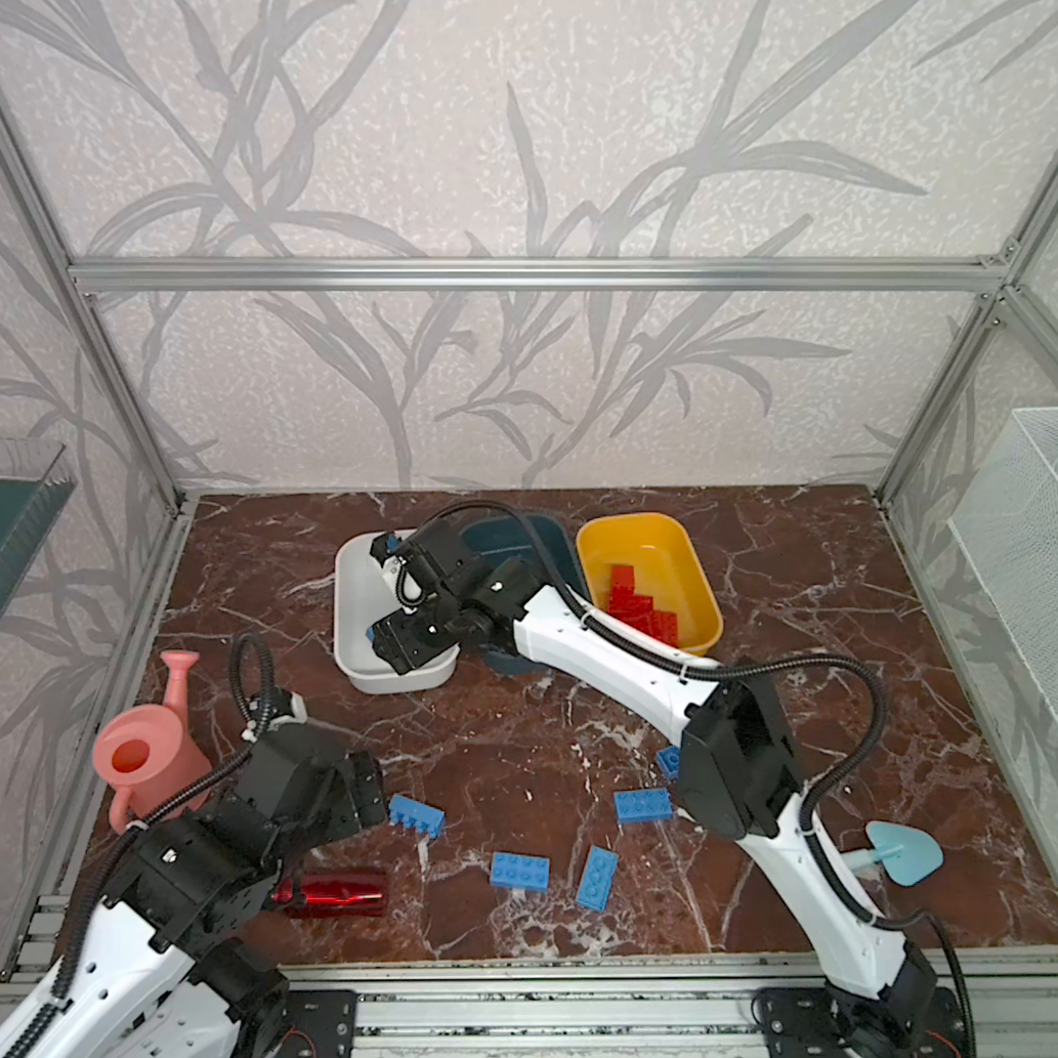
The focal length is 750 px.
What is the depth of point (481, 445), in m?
1.205
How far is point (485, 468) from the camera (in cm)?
124.1
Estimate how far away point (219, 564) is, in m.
1.142
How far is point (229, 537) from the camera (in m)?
1.178
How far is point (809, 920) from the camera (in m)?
0.639
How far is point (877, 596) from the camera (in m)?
1.104
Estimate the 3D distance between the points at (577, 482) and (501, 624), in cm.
62.0
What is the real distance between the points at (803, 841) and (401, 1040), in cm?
45.3
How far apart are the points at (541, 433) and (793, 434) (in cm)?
40.0
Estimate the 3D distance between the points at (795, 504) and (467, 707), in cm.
64.1
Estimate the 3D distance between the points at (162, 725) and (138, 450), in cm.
49.1
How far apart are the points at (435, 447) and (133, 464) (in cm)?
46.5
